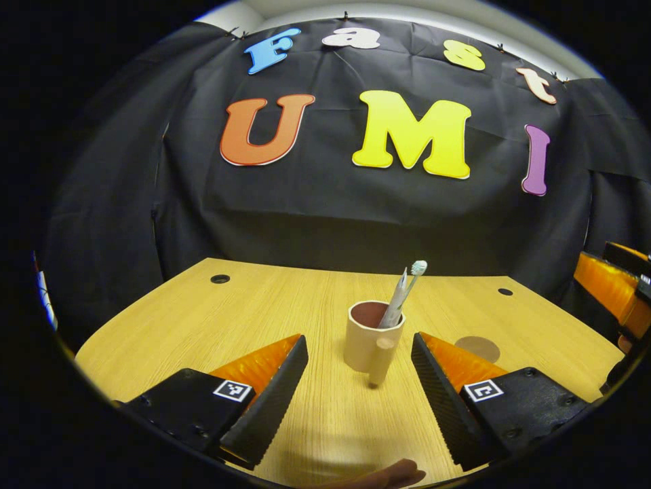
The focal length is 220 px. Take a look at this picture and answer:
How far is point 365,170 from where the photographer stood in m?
0.543

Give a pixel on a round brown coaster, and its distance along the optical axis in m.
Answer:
(478,348), 0.261 m

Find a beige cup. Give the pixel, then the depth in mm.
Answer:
[366,339], 230 mm

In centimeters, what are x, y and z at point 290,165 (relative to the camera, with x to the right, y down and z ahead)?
(-10.5, -24.9, 56.6)

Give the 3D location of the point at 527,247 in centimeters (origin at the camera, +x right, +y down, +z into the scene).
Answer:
(69.2, 0.6, 51.0)

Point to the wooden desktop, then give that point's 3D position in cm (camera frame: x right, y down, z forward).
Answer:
(258, 305), at (-14.3, 14.0, 41.7)

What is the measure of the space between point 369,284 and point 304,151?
452 millimetres

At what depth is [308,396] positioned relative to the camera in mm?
203

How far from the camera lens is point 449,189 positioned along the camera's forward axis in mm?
515

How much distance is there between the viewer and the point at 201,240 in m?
0.652

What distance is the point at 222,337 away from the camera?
0.300 m

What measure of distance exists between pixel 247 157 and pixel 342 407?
68.6 centimetres

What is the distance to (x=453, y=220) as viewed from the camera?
1.765 ft

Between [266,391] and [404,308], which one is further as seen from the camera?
[404,308]

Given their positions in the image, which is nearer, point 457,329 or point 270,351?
point 270,351

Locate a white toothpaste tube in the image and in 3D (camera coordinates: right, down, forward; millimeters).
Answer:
(395, 303), at (79, 78, 230)

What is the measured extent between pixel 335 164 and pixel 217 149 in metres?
0.393

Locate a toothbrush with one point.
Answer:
(418,267)

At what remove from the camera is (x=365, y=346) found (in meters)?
0.233

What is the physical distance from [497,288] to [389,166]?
20.83 inches

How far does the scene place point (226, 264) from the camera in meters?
0.628

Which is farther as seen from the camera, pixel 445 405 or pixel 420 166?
pixel 420 166
